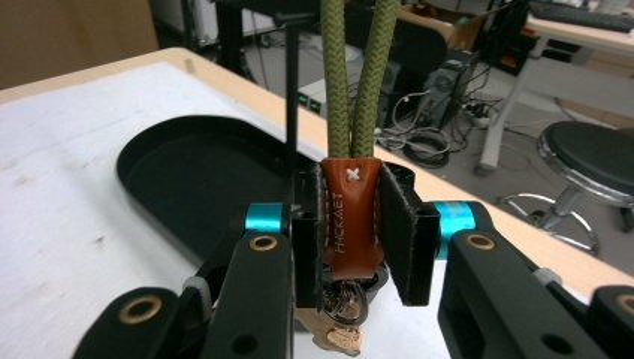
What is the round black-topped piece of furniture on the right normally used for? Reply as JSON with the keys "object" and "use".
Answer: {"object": "stool", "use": "sitting on"}
How far is the spot at pixel column 473, row 38 from where the picture was taken?
Answer: 229 cm
Estimate depth: the spot at pixel column 461, row 147.
Answer: 160 cm
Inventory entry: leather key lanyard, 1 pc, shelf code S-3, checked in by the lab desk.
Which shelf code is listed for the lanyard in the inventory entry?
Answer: The shelf code listed is S-3.
Is the spot at pixel column 199, row 66 further away from the camera than the spot at pixel column 522, row 148? True or false?
Answer: False
I want to know how far the keychain at column 347, row 217 is from the camera.
Answer: 9 cm
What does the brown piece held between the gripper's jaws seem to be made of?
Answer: It seems to be made of stitched brown leather.
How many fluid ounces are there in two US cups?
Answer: 16 fluid ounces
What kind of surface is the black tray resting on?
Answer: A white-topped table
